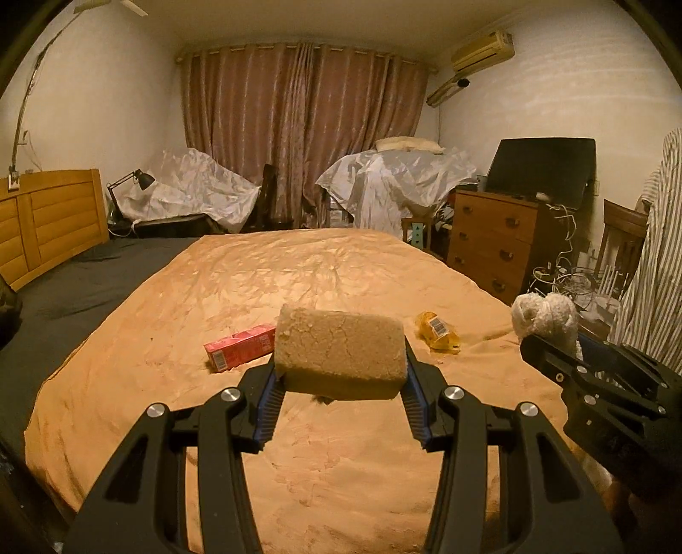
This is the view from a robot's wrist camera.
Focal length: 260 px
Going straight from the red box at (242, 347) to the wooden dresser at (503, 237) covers 1.49 m.
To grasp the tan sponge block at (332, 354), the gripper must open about 0.05 m.
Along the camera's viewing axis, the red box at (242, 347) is 0.39 m out.
